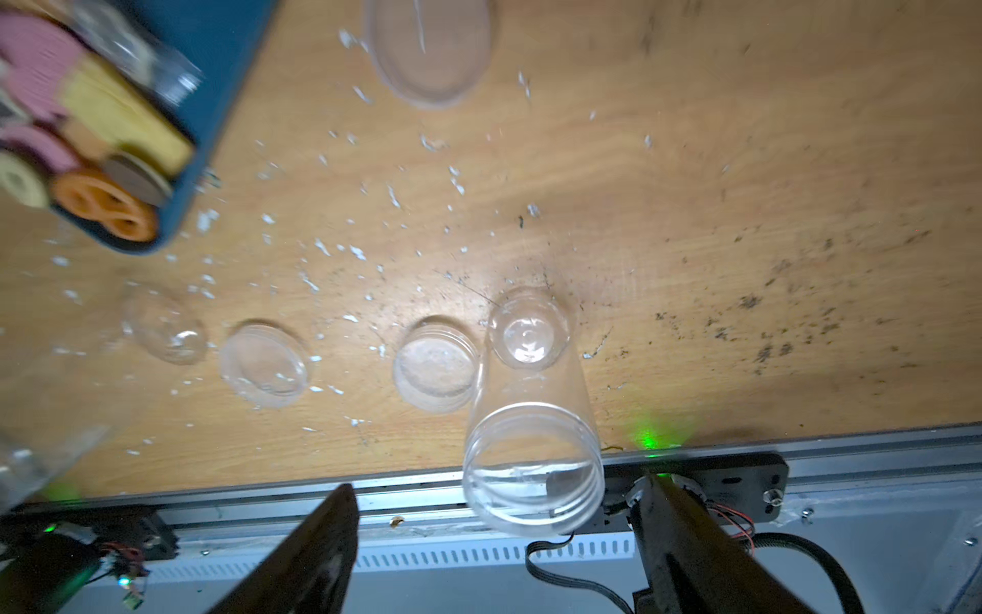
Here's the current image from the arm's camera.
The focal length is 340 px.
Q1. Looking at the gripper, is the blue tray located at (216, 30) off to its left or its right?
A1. Left.

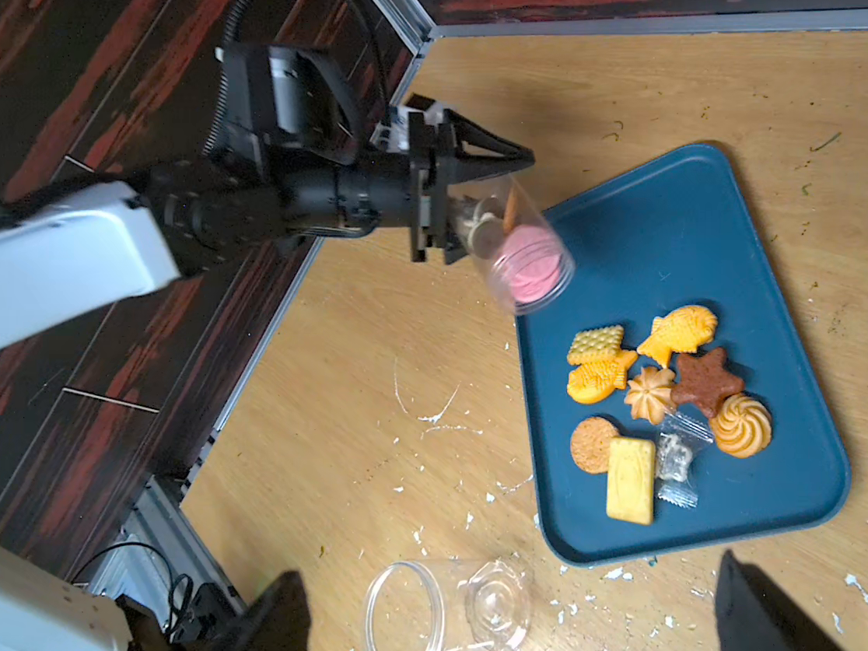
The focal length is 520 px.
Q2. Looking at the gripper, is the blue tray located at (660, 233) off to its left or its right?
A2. Right.

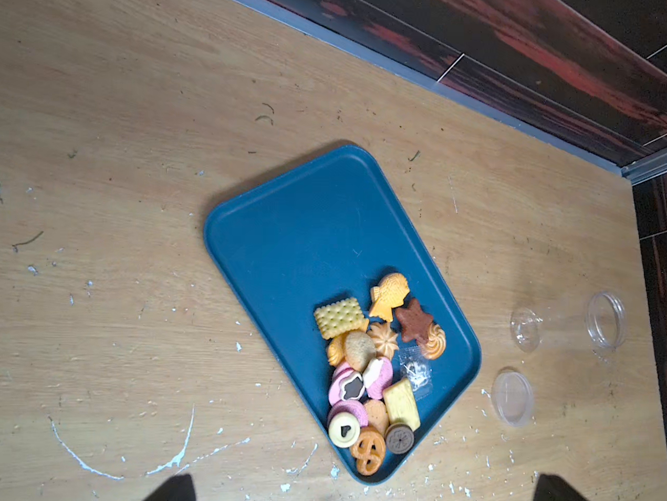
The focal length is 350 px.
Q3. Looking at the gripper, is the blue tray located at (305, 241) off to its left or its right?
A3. Left.

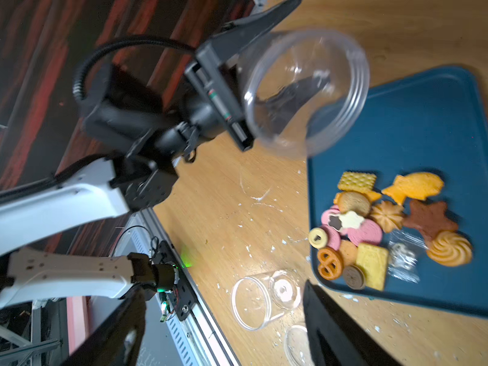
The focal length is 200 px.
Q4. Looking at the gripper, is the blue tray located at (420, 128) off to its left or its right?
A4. Right.

